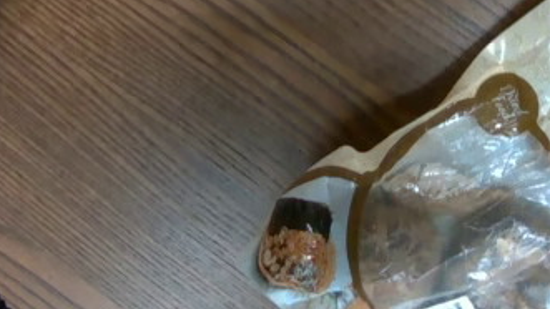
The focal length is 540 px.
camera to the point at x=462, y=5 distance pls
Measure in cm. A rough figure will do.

20 cm.

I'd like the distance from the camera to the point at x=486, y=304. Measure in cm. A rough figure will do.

20 cm.

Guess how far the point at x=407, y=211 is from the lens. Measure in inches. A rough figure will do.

8 in.

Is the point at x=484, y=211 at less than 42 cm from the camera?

Yes.

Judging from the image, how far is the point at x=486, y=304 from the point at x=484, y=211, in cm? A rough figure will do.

4 cm.

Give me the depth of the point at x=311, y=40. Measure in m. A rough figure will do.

0.22 m.

